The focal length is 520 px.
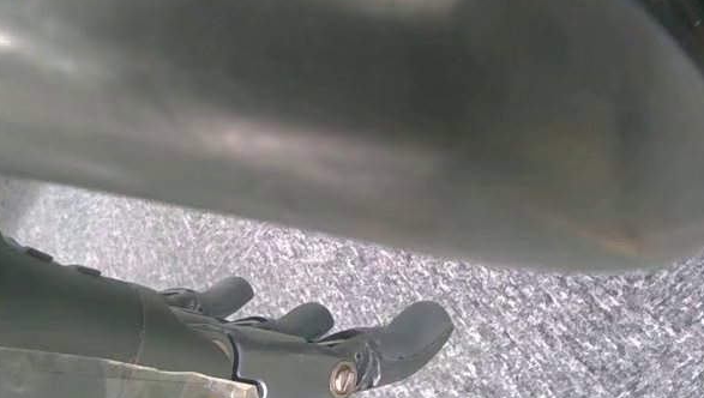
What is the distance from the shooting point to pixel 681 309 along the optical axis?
20.15 inches

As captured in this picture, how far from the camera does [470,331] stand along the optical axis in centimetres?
63.0

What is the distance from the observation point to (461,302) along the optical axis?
2.119 ft

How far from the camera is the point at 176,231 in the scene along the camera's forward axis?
1.11 m

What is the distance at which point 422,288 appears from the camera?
2.241ft

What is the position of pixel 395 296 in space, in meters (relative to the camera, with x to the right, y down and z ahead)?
(0.056, 0.131, 0.706)

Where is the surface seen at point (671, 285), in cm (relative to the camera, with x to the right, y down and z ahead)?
(30.3, 8.3, 52.1)

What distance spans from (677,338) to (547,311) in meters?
0.12

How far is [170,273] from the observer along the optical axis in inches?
42.63

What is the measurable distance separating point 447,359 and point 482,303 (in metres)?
0.08

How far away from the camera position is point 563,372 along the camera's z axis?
1.835ft

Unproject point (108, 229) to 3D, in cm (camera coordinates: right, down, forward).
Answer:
(-65.3, 8.3, 133.2)

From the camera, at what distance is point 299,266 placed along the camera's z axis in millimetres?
838

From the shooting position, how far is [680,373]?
50.0 cm
